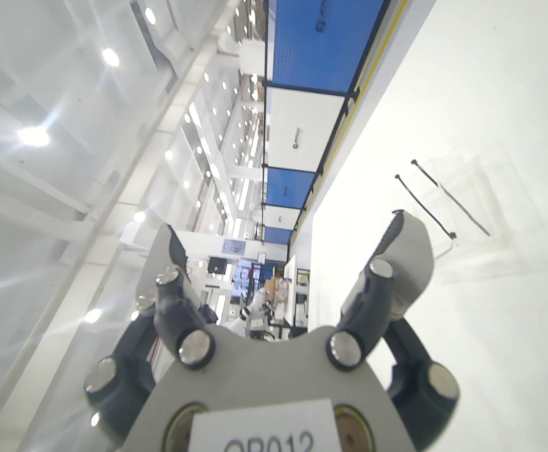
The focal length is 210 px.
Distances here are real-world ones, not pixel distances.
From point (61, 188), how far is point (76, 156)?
0.500 meters

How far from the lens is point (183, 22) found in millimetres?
3754

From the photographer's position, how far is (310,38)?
1.780 m

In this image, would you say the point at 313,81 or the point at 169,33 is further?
the point at 169,33

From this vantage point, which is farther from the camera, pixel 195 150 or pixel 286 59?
pixel 195 150

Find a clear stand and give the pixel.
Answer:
(474, 260)

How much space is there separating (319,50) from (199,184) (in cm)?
427.4

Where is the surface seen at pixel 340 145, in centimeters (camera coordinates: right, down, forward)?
(95.0, -113.5, 264.6)

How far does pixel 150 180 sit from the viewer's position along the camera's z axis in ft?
12.509

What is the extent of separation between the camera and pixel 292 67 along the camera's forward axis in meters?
2.033

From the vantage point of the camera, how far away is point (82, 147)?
2.848 m

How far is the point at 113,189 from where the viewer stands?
3.529 meters

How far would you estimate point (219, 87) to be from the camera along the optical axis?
15.567 feet

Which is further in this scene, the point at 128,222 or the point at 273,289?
the point at 128,222

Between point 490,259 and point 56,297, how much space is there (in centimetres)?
478.0

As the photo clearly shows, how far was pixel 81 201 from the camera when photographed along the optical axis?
3.100 meters

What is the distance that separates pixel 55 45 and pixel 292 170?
11.537 feet

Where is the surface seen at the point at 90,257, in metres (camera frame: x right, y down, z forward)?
(-3.167, 0.534, 3.442)
